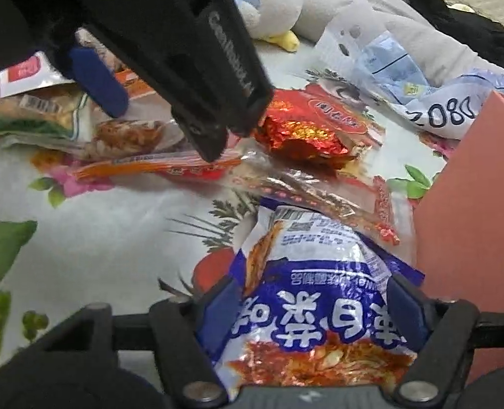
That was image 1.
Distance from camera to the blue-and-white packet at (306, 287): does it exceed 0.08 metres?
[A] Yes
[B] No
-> A
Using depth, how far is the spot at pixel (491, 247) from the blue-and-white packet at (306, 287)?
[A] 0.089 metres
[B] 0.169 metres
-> A
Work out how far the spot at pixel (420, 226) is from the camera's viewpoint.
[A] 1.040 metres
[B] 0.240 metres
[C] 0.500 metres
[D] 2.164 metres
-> B
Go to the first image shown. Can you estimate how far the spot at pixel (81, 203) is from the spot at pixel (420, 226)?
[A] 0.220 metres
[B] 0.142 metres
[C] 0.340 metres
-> A
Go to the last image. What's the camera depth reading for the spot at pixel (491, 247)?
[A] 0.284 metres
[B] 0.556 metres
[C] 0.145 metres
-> C
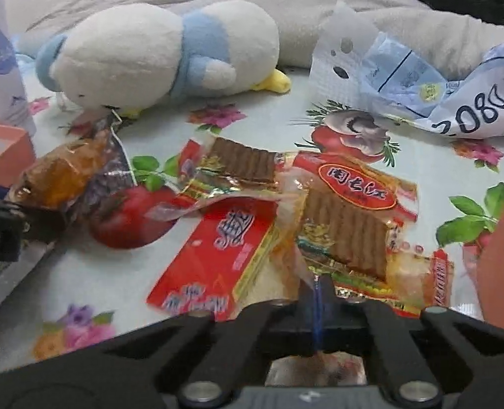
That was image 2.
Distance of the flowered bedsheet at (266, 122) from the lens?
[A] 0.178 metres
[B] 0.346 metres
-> B
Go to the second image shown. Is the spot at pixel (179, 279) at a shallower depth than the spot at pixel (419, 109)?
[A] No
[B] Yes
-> B
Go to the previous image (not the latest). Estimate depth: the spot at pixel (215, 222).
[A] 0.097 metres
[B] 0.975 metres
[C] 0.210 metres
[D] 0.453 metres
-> C
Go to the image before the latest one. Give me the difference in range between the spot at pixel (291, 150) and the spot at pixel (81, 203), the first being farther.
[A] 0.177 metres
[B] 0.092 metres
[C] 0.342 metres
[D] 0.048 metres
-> D
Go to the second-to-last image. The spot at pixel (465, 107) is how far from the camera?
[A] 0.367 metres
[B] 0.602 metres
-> A
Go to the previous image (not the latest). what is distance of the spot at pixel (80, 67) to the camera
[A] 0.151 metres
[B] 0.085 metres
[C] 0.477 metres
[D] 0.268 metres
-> A
